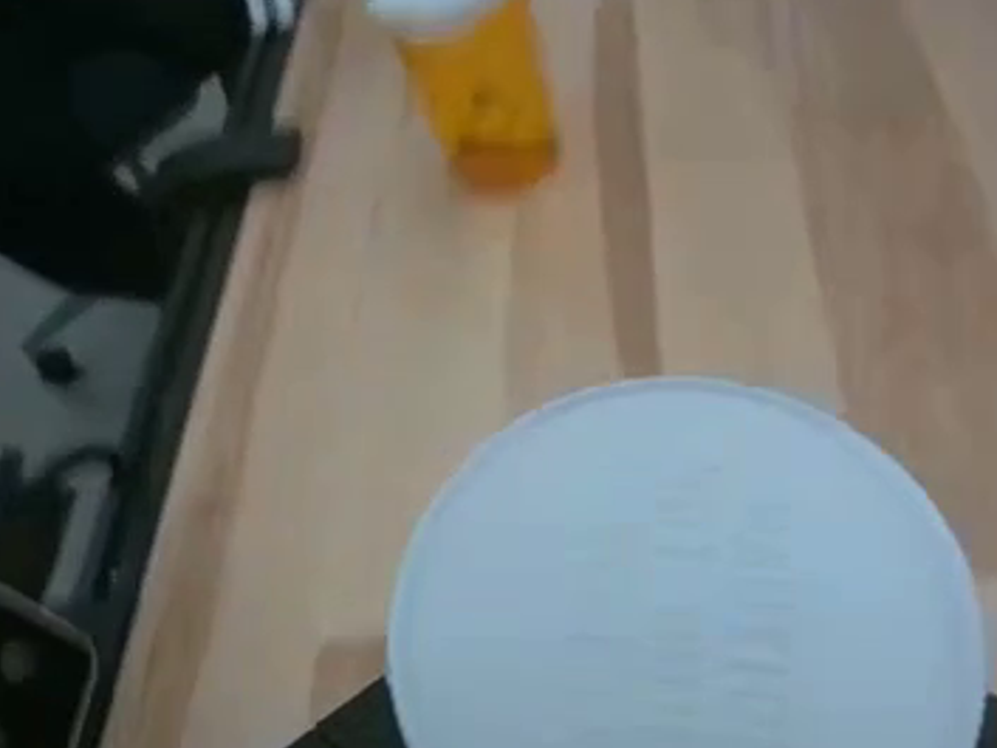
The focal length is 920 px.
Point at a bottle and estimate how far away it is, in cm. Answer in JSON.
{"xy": [461, 23], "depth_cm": 24.7}
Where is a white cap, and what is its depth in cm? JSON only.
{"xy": [687, 628], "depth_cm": 6.3}
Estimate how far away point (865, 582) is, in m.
0.065
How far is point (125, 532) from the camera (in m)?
0.253
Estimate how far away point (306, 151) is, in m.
0.336
